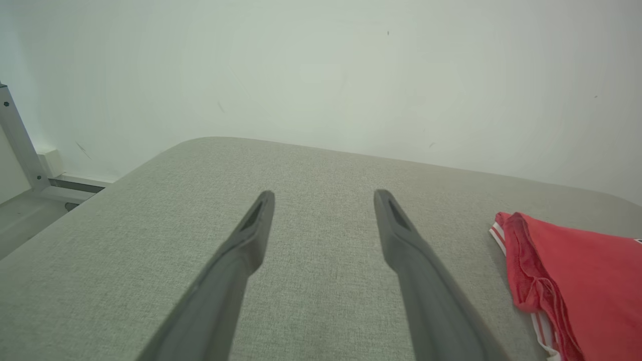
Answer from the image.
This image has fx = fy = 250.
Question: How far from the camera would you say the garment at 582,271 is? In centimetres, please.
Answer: 22.0 cm

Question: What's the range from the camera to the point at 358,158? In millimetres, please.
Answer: 465 mm

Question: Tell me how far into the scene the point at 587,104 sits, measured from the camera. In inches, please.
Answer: 22.9 in

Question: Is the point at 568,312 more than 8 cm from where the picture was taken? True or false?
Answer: true

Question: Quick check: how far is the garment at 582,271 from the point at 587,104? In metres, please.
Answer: 0.640 m

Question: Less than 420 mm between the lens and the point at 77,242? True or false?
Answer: true

